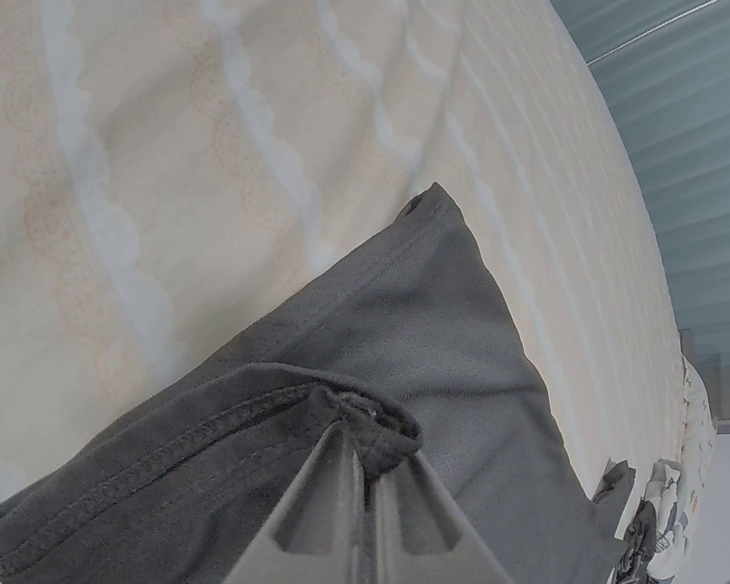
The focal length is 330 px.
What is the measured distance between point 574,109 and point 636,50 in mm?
932

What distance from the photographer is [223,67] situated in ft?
0.400

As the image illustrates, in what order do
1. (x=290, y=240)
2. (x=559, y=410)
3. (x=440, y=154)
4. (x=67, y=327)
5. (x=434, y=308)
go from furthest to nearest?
(x=559, y=410) > (x=440, y=154) > (x=434, y=308) > (x=290, y=240) > (x=67, y=327)

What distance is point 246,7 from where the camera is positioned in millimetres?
129

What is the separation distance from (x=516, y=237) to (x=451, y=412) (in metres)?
0.158

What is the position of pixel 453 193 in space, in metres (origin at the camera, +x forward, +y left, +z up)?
(0.205, -0.058, 0.064)

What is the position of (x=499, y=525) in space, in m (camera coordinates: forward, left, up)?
(0.181, -0.086, -0.154)

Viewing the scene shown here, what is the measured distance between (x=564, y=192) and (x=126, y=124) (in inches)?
16.30

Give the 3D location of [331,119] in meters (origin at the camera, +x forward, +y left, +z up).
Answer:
(0.154, 0.017, 0.089)

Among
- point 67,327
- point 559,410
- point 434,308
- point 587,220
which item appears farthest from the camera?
point 587,220

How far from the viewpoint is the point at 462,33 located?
260 millimetres

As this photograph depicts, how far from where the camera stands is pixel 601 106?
713 millimetres

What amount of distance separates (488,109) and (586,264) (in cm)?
22.5

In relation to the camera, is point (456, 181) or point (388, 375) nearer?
point (388, 375)

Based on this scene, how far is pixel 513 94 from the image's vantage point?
304 mm

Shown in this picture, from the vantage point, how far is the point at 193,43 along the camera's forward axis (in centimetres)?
11.3

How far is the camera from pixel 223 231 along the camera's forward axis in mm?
120

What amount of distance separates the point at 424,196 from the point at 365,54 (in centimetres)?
10.2

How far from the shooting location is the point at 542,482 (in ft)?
0.693

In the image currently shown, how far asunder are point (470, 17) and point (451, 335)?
36.7cm

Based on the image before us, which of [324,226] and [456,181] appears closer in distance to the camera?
[324,226]

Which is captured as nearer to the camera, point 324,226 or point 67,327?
point 67,327

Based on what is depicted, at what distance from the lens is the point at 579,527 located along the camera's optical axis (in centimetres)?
24.9
